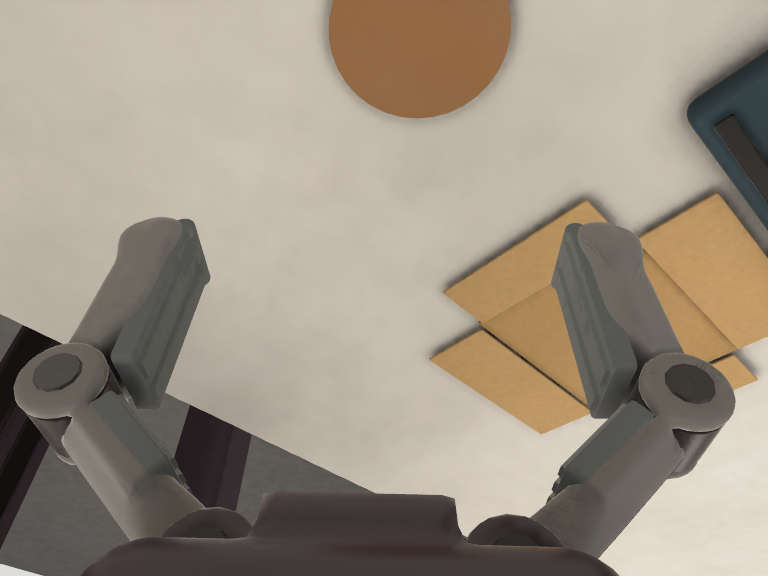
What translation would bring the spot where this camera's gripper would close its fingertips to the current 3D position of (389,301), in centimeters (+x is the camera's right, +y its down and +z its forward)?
(0.5, 1.9, 37.2)

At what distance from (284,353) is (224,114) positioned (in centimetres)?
23.7

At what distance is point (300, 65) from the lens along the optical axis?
1.155 feet

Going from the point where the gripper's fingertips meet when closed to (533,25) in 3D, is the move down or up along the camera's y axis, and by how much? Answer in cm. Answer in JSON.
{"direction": "up", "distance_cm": 13.7}

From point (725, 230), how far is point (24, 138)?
477 mm

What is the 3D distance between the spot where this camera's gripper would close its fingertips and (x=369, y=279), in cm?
35.5

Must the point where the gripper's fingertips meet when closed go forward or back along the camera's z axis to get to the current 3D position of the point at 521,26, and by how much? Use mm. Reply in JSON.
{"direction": "forward", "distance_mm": 213}

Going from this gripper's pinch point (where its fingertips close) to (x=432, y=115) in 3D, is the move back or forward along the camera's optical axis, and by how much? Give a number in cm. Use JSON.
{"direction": "forward", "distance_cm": 24.6}

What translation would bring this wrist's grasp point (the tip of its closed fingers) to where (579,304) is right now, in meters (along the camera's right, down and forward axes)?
(0.035, 0.011, -0.016)

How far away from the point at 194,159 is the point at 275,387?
258 mm

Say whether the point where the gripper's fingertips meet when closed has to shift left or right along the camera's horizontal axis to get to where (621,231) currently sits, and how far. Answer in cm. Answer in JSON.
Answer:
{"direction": "right", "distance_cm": 4.4}

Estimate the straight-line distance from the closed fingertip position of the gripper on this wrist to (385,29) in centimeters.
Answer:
24.9

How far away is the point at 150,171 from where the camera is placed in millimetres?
408

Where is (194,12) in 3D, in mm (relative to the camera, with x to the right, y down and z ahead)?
(-105, -152, 332)

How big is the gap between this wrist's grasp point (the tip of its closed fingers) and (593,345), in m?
0.045

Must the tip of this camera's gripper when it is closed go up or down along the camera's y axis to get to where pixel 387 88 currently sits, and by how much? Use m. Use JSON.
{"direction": "up", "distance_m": 0.109}

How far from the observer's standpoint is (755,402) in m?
0.577

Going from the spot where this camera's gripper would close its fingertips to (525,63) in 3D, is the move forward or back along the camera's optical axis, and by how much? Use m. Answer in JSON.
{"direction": "forward", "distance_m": 0.227}

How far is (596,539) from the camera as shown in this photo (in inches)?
2.97

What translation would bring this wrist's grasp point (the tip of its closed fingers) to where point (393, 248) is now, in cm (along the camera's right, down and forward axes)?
(0.8, -2.2, 33.1)
